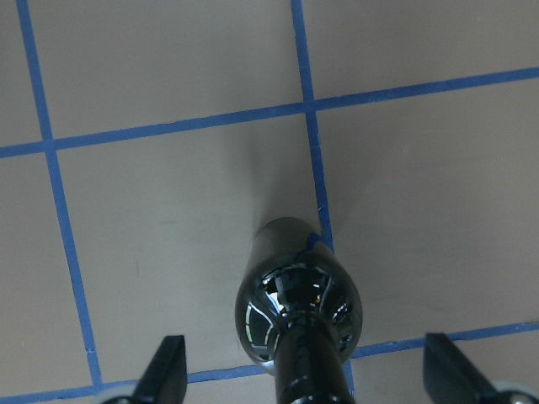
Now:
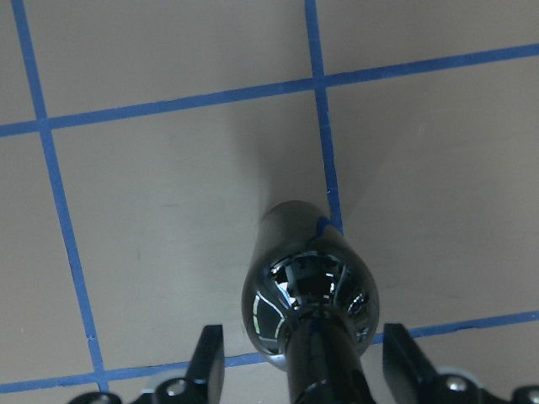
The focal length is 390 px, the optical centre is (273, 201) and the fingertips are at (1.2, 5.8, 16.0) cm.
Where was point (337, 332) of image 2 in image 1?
[321, 338]
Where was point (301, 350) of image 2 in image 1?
[287, 354]
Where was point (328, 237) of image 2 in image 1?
[317, 251]
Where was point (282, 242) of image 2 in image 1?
[273, 255]
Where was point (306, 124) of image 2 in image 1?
[298, 146]
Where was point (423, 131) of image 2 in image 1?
[407, 152]
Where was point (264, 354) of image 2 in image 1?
[256, 361]
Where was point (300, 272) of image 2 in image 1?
[288, 282]
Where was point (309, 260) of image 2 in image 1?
[297, 272]
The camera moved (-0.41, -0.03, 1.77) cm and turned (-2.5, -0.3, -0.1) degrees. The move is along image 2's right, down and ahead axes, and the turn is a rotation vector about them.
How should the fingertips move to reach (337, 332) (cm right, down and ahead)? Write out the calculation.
Same point in image 1: (321, 338)
Lens distortion: small
Without the rotation = (321, 338) rotated by (2.5, 0.3, 0.1) degrees = (322, 319)
Parallax in x = 322 − 337 = -15 px
Pixels from centre = 322 − 273 = 49 px
Depth = (focal length × move right − pixels from centre × move ahead) / parallax = (390 × (-0.41) − 49 × 1.77) / (-15) = (-159.9 − 86.73) / (-15) = -246.63 / (-15) = 16.4 cm
Right of the camera = (x − centre x) × depth / focal length = (337 − 273) × 16.4 / 390 = 2.7 cm
Down from the camera = (y − centre y) × depth / focal length = (332 − 201) × 16.4 / 390 = 5.5 cm
Offset = (right, down, depth) − fingertips = (2.7, 5.5, 16.4) − (1.2, 5.8, 16.0) = (1.5, -0.3, 0.4) cm
Would closing now pinch that exact spot? yes
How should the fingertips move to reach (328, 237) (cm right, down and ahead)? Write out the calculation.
Same point in image 1: (317, 251)
Lens distortion: small
Without the rotation = (317, 251) rotated by (2.5, 0.3, 0.1) degrees = (319, 234)
Parallax in x = 319 − 328 = -9 px, too small to triangulate
Estimated depth ≈ 21.5 cm
Right of the camera = (x − centre x) × depth / focal length = (328 − 273) × 21.5 / 390 = 3.0 cm
Down from the camera = (y − centre y) × depth / focal length = (237 − 201) × 21.5 / 390 = 2.0 cm
Offset = (right, down, depth) − fingertips = (3.0, 2.0, 21.5) − (1.2, 5.8, 16.0) = (1.8, -3.8, 5.5) cm
Would closing now pinch that exact spot? no
